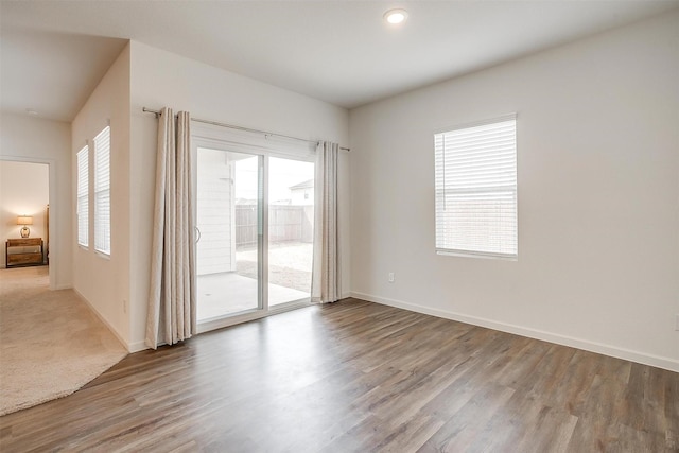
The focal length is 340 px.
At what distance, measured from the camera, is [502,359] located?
9.77ft

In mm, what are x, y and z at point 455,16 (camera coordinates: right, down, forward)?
(921, -1665, 2727)

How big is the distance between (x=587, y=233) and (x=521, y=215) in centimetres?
58

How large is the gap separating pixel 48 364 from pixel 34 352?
0.42 metres

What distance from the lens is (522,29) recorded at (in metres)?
2.92

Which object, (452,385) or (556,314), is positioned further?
(556,314)

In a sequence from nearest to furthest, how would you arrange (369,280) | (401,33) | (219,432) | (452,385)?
(219,432)
(452,385)
(401,33)
(369,280)

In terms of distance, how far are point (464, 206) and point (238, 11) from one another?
296 centimetres

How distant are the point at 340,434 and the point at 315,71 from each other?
3.45 meters

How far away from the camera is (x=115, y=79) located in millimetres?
3537

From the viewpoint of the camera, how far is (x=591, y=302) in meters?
3.12

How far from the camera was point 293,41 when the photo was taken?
10.3 feet

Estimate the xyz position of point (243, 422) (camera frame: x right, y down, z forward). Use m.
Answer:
(-0.57, 1.17, 2.06)

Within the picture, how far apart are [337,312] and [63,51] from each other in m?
4.02

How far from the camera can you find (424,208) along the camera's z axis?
431cm

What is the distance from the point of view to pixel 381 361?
294 cm

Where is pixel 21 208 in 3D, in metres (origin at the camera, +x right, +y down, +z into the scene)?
(-7.89, -0.45, 8.54)

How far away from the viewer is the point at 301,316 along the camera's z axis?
167 inches

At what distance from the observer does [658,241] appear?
2791 millimetres

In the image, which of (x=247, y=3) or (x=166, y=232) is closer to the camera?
(x=247, y=3)

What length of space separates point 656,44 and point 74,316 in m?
6.54

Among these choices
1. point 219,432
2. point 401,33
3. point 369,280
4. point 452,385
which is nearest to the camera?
point 219,432
